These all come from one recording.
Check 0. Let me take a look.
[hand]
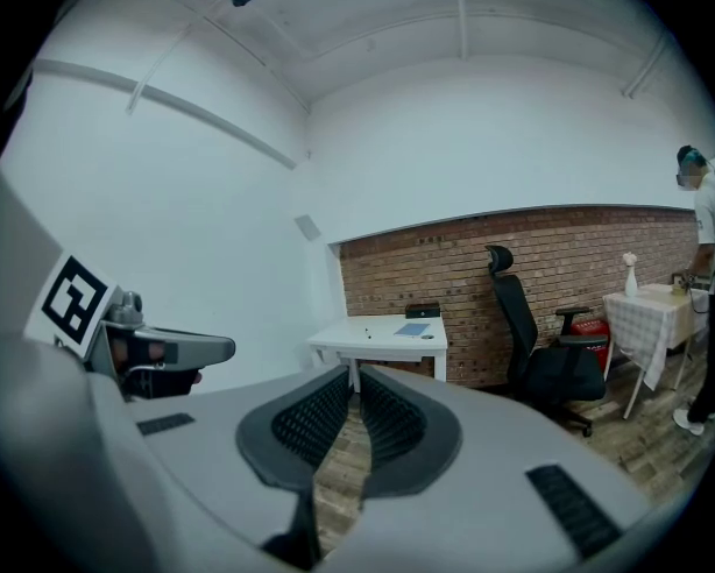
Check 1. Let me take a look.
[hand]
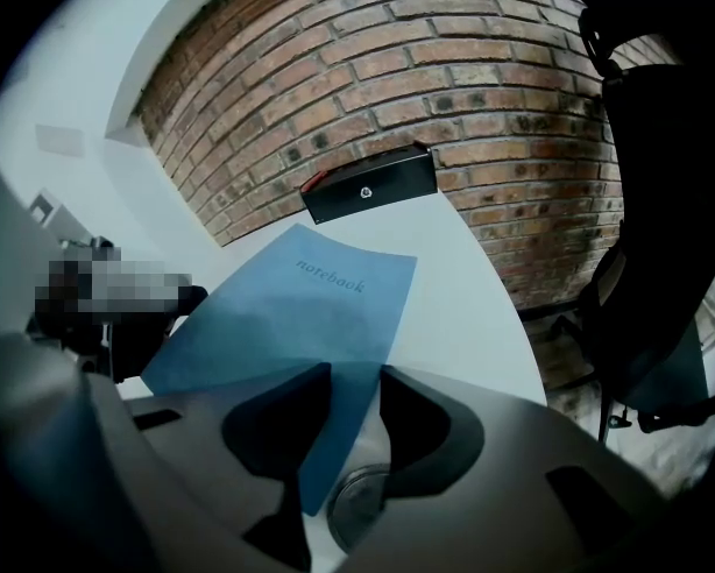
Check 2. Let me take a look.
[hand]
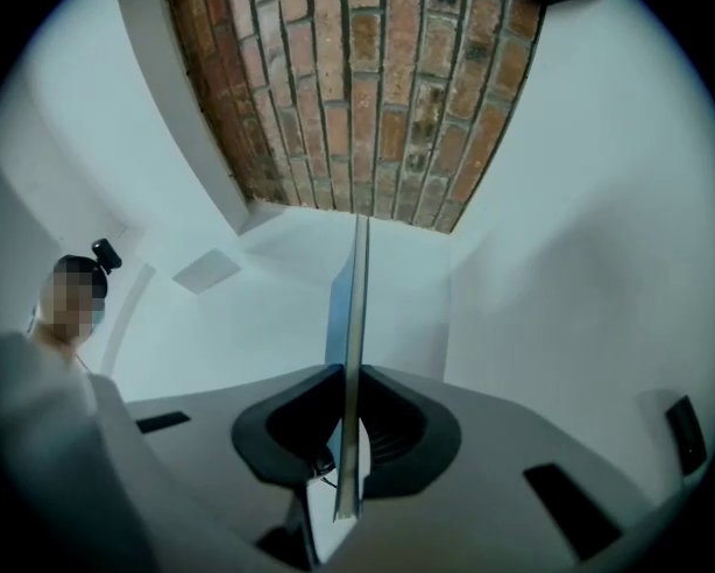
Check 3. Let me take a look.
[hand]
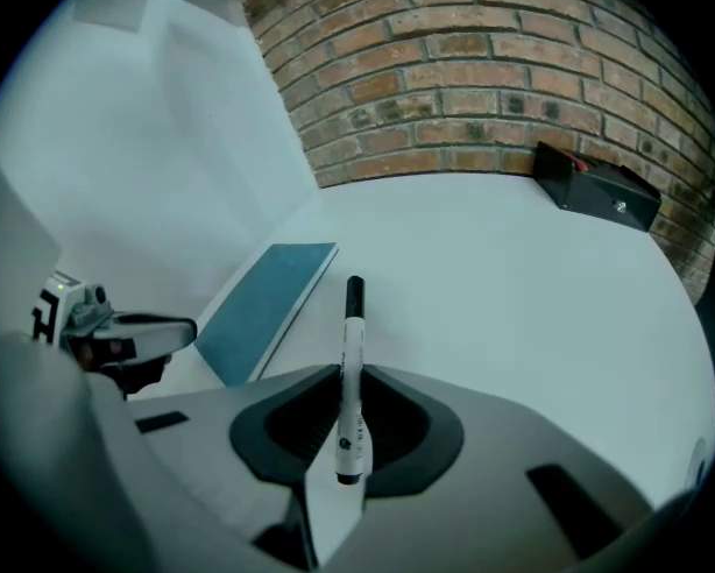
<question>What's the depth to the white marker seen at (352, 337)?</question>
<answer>130 mm</answer>
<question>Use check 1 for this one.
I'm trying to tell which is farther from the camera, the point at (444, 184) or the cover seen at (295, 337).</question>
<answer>The point at (444, 184)</answer>
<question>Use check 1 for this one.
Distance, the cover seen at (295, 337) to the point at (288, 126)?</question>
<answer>473 mm</answer>
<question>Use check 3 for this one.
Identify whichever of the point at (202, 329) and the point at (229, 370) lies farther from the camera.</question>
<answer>The point at (202, 329)</answer>
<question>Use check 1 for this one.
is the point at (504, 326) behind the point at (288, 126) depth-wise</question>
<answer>No</answer>
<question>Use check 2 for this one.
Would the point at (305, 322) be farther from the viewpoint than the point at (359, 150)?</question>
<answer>Yes</answer>
